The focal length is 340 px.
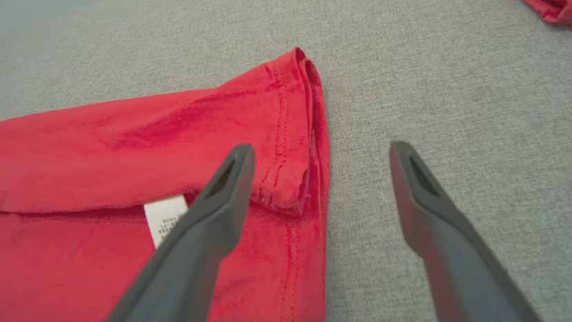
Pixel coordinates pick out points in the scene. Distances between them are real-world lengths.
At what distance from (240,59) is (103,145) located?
0.106 metres

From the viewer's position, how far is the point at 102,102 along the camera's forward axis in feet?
0.796

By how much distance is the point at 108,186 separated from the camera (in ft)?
0.647

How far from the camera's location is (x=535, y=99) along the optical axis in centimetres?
16.2

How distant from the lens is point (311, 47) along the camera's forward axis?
0.746ft

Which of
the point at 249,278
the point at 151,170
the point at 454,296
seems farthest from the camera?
the point at 151,170

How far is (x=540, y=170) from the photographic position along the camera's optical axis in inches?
5.73

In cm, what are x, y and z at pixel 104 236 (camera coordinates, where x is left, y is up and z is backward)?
(9.7, -4.0, -19.3)

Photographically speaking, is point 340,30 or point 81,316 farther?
point 340,30

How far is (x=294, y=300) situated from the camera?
147 mm

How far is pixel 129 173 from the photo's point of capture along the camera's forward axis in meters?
0.199

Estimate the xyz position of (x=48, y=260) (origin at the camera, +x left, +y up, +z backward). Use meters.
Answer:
(0.129, -0.054, -0.195)

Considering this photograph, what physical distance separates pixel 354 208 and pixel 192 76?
0.156m

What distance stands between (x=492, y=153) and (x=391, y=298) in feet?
0.269

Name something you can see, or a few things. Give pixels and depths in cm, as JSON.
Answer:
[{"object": "hem", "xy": [319, 153], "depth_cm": 17.7}]

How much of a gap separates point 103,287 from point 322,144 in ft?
0.426

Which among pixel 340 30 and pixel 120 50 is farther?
pixel 120 50

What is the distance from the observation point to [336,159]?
0.583ft
